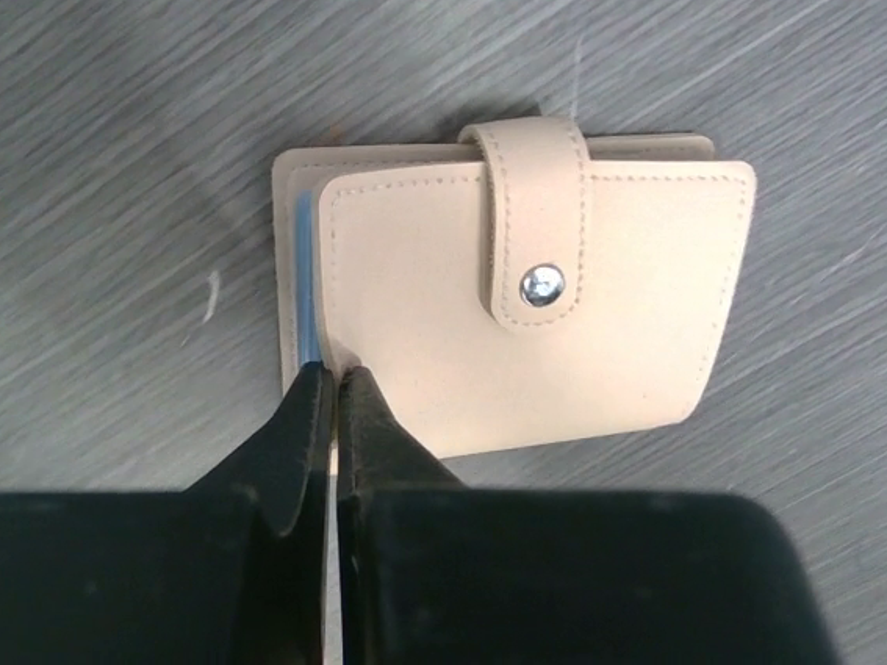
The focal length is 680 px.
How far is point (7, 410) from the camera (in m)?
0.159
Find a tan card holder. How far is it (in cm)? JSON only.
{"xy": [527, 249], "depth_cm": 13.3}
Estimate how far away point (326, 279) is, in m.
0.132
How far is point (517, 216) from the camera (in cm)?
13.0
